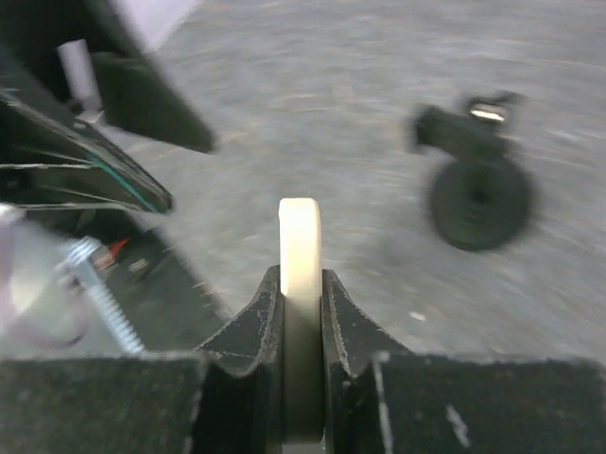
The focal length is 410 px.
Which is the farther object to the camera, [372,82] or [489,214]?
[372,82]

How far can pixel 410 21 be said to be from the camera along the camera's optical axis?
1.770 ft

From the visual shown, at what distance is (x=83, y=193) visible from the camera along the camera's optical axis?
0.200 metres

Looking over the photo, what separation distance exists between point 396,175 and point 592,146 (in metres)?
0.202

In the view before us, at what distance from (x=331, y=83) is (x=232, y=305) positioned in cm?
32.6

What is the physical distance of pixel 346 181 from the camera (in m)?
0.497

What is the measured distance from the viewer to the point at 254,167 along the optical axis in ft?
1.822

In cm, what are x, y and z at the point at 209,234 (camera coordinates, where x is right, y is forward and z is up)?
(-12.6, 54.7, -1.0)

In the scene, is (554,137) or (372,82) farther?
(372,82)

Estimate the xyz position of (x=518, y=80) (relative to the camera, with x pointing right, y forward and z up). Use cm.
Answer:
(25.1, 45.8, 17.0)

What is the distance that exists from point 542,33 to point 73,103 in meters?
0.503

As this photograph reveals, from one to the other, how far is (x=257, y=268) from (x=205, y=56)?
0.386 meters

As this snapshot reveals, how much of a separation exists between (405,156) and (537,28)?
221 millimetres

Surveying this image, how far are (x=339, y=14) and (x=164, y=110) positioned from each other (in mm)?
454

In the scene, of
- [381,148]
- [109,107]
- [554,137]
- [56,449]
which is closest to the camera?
[56,449]

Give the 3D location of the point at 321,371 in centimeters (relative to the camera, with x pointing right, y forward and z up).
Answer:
(0.5, 10.7, -3.8)

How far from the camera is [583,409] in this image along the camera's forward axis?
0.103ft

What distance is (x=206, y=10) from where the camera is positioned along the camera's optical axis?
2.304 ft

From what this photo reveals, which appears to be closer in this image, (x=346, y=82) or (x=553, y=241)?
(x=553, y=241)

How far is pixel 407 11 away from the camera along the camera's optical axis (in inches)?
21.52

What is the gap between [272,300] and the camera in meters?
0.111

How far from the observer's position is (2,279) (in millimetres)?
664

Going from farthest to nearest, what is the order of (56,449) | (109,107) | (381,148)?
(381,148), (109,107), (56,449)
